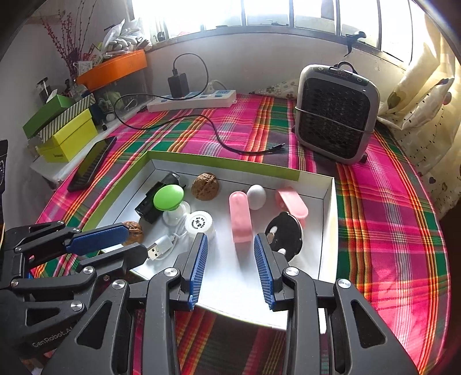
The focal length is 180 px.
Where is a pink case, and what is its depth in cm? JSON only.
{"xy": [241, 220], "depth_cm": 15.3}
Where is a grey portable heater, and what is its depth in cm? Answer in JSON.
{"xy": [338, 103], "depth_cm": 17.1}
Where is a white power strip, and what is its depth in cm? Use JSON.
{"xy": [221, 98], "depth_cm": 37.5}
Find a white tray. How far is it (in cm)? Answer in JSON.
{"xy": [231, 290], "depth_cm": 13.3}
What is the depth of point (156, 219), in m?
0.189
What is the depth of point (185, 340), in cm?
10.6
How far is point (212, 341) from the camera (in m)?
0.105
